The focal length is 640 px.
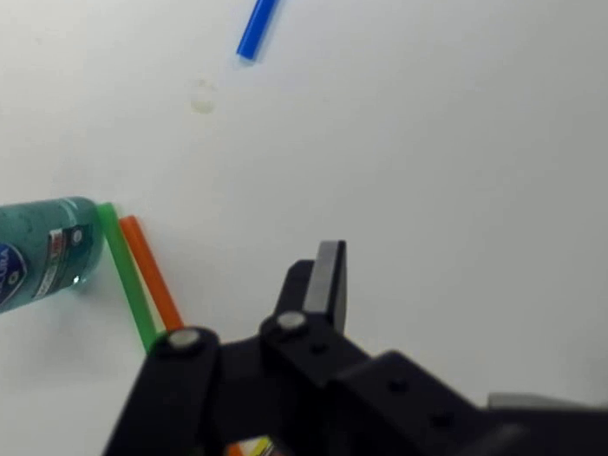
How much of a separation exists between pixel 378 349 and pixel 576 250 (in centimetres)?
10.6

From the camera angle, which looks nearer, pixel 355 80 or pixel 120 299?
pixel 355 80

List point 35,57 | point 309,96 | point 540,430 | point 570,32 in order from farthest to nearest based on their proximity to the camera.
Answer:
point 35,57, point 309,96, point 570,32, point 540,430

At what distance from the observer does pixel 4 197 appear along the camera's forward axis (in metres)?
0.352

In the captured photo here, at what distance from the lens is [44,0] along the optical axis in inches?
13.19

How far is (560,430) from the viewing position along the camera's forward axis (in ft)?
0.287

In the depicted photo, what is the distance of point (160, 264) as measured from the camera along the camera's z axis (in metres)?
0.336

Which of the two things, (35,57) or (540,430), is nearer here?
(540,430)

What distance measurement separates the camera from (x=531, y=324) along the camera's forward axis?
0.294 m

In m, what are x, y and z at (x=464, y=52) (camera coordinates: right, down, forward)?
(0.075, -0.082, 0.288)

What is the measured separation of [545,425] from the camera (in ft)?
0.291

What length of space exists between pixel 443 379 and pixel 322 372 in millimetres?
220

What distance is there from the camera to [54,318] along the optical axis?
0.354 meters

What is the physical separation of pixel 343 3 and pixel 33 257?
0.179 metres

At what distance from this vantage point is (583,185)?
28.1 centimetres

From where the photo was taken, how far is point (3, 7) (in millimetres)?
341

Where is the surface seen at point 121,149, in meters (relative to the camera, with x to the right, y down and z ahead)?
(-0.091, -0.040, 0.334)

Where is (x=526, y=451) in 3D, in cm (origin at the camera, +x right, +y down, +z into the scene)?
(2.7, 2.8, 7.6)

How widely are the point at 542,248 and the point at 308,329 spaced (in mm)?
206

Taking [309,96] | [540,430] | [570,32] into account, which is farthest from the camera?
[309,96]

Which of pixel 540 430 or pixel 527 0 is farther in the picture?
pixel 527 0

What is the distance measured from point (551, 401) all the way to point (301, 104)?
0.609ft

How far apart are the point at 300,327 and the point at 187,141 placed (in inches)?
8.89
